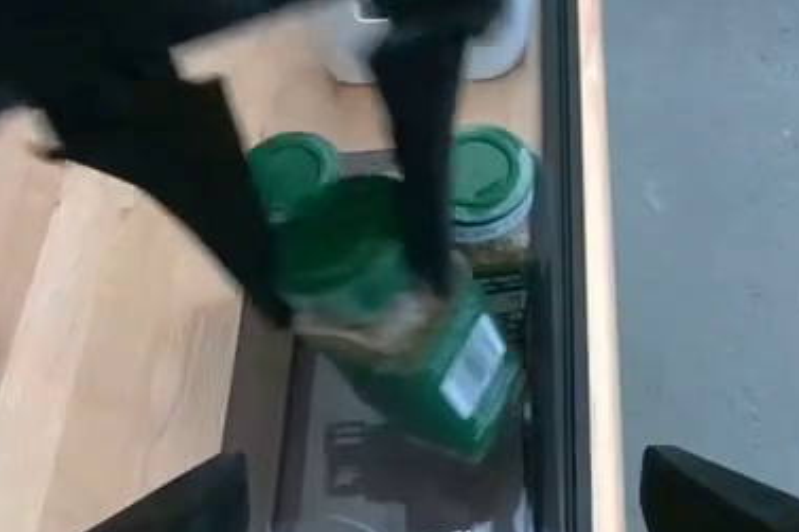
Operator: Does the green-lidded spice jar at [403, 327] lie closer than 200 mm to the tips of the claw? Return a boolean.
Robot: True
